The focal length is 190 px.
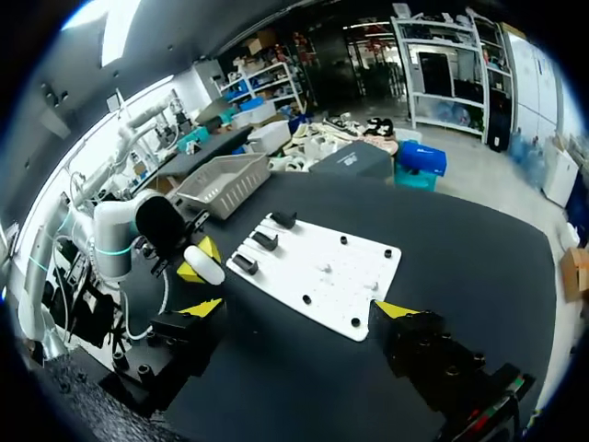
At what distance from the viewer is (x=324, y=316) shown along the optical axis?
25.4cm

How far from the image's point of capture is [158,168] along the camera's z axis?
7.730 feet

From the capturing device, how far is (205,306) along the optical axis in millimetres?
93

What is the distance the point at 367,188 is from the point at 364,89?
173.21 inches

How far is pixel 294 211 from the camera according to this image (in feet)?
1.450

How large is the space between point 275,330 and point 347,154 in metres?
0.771

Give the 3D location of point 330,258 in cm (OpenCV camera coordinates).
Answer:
(5.3, 4.5, 31.6)

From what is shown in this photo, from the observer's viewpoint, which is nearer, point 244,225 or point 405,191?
point 405,191

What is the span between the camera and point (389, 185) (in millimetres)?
406

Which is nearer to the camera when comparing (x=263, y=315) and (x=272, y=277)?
(x=263, y=315)

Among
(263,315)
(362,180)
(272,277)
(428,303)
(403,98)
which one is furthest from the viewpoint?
(403,98)

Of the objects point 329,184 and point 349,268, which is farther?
point 329,184

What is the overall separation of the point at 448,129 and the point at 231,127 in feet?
11.839

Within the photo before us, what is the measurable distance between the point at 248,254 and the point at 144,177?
3.354 metres

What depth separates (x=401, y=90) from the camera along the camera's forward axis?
2.744 m

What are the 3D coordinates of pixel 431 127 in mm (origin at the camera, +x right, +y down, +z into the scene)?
(2028, -1590, 2147)

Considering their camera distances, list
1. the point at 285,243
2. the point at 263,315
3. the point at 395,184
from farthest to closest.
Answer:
1. the point at 395,184
2. the point at 285,243
3. the point at 263,315

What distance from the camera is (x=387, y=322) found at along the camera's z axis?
0.084 metres

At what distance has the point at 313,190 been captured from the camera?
1.566 ft

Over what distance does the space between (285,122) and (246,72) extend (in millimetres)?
2651

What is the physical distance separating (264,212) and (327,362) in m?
0.365

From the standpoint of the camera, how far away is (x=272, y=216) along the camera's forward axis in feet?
1.312

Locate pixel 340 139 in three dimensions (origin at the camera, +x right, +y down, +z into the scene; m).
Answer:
(0.250, -0.543, 1.040)
